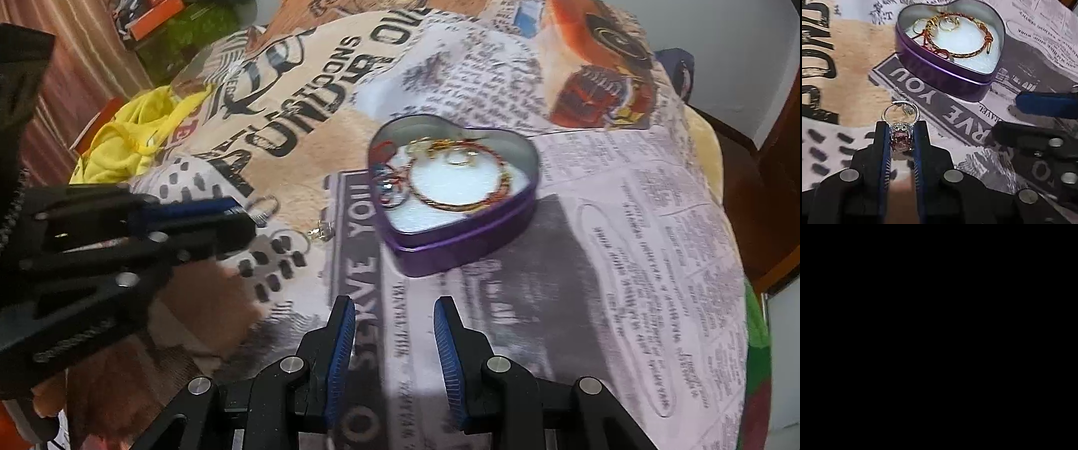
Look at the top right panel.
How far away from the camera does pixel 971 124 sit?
190 millimetres

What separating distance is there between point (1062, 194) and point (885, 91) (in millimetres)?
146

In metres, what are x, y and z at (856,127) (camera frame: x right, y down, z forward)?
(-0.056, 0.011, 0.159)

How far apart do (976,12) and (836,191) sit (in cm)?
21.0

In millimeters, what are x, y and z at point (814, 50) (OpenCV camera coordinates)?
(-92, -43, 158)

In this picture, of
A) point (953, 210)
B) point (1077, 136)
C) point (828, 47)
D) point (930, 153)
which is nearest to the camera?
point (953, 210)

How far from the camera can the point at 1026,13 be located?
276 mm

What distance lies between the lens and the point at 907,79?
0.202 meters

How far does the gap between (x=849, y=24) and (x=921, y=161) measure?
16.2 centimetres

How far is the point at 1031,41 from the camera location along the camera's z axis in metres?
0.251

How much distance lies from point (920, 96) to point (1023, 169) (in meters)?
0.100

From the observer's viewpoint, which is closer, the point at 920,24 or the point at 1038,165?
the point at 1038,165

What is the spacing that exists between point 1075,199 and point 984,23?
0.181 metres

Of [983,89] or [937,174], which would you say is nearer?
[937,174]

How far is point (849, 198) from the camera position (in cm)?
7.4

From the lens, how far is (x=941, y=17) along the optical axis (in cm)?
22.0

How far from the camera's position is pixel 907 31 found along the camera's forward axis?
0.662 feet

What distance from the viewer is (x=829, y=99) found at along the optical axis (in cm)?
14.8

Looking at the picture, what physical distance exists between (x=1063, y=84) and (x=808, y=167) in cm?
23.2

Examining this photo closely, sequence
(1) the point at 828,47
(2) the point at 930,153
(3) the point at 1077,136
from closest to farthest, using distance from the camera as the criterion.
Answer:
(2) the point at 930,153
(1) the point at 828,47
(3) the point at 1077,136

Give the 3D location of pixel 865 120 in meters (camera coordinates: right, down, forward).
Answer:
(-0.052, 0.007, 0.166)

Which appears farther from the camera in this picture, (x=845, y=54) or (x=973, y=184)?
(x=845, y=54)

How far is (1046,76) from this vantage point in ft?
0.746
